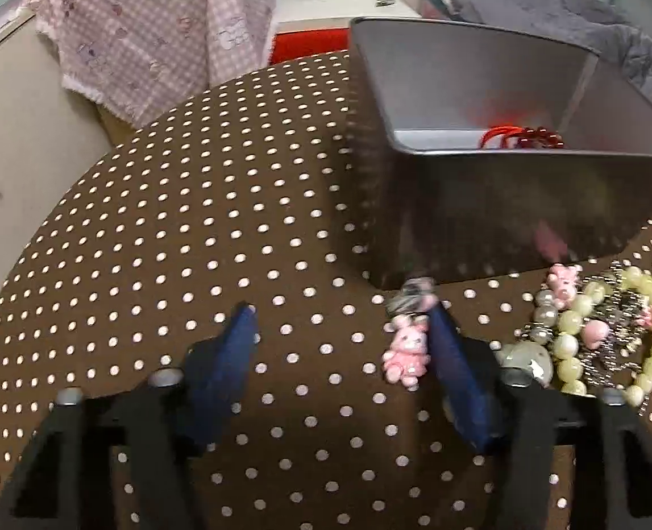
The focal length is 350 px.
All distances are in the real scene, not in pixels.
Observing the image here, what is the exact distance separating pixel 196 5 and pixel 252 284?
76.5 centimetres

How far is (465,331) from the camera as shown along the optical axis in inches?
4.78

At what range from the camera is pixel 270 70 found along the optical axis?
0.221m

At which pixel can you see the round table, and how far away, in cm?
(170, 235), 14.6 cm

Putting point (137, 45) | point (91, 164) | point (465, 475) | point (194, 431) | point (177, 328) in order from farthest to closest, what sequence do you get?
point (91, 164) > point (137, 45) > point (177, 328) > point (465, 475) > point (194, 431)

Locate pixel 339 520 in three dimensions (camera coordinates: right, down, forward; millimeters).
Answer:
(3, 81, 89)

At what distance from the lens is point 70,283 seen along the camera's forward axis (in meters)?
0.133

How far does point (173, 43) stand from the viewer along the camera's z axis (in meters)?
0.643

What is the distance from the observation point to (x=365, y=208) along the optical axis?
14.0 cm

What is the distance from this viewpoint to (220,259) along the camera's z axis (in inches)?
5.51

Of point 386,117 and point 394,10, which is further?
point 394,10

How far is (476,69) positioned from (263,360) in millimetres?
162

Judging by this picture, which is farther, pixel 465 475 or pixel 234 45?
pixel 234 45

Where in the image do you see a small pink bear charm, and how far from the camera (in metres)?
(406, 349), 0.115 metres

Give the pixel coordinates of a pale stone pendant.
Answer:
(528,360)

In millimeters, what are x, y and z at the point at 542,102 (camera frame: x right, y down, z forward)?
(124, -90, 157)

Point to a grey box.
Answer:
(499,212)

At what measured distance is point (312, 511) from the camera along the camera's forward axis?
9.1 centimetres

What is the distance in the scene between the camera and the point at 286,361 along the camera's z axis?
0.388 ft

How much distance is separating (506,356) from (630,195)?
0.078 meters

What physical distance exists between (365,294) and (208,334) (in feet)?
0.197
